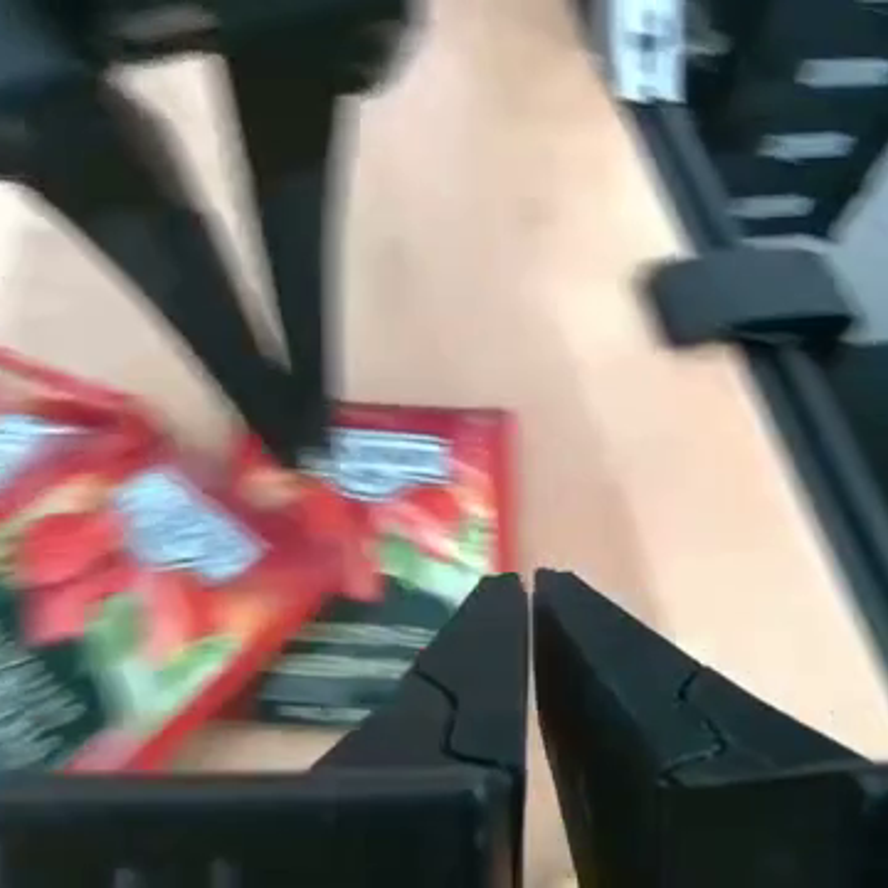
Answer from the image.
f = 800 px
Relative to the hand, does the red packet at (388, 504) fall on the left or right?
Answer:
To line up with the red packet at (388, 504), the gripper must shift left.
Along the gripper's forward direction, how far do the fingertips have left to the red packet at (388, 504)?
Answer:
Depth-wise, along the approach, the red packet at (388, 504) lies in front of the fingers by 6.6 centimetres.
